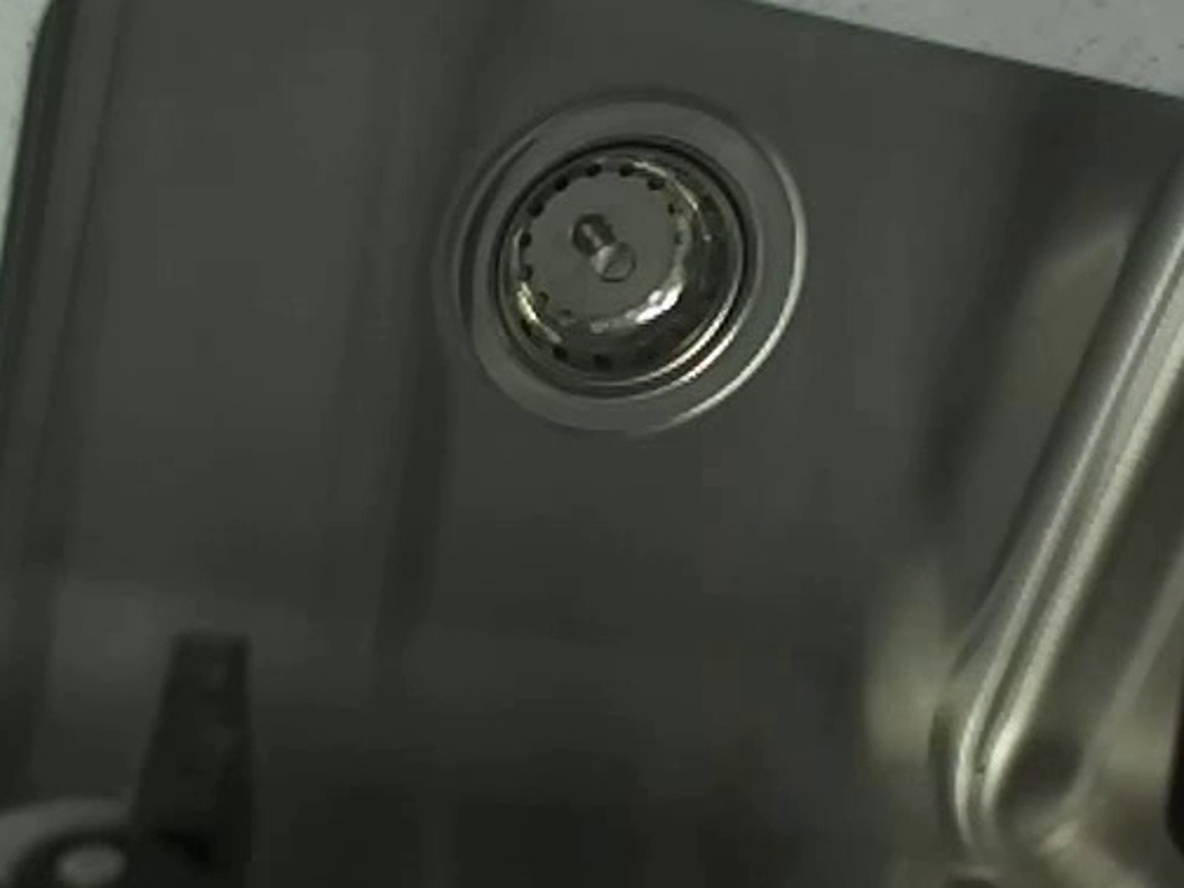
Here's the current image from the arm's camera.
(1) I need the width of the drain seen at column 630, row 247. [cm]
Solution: 11.4
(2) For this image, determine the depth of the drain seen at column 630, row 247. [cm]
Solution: 57.1
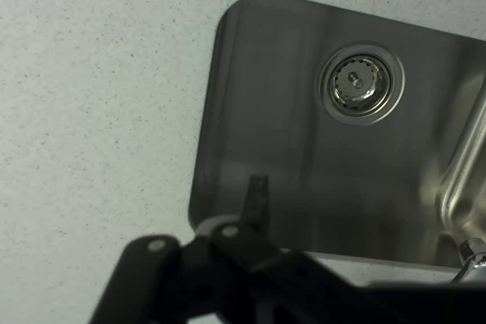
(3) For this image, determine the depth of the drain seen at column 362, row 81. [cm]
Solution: 57.1
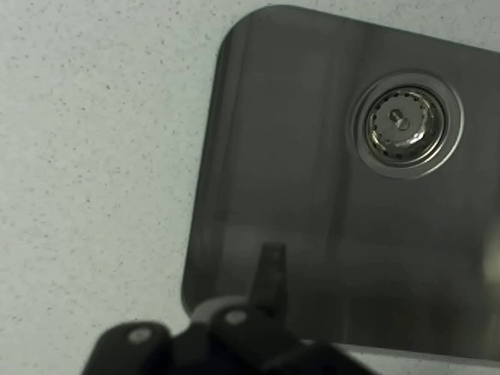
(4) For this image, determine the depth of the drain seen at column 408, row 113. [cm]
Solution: 56.8
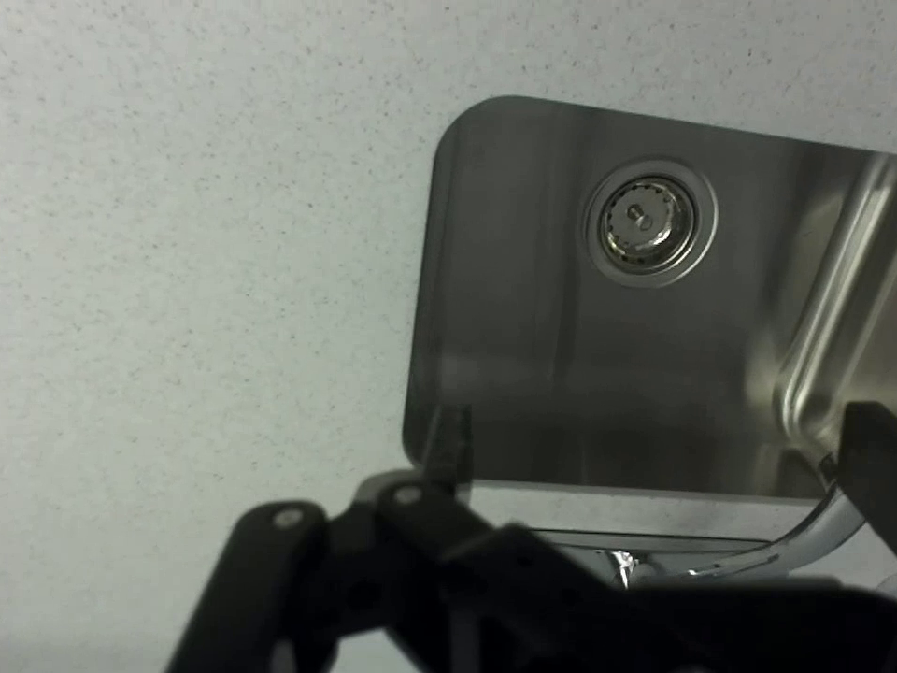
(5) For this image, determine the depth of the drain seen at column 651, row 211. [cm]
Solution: 59.2
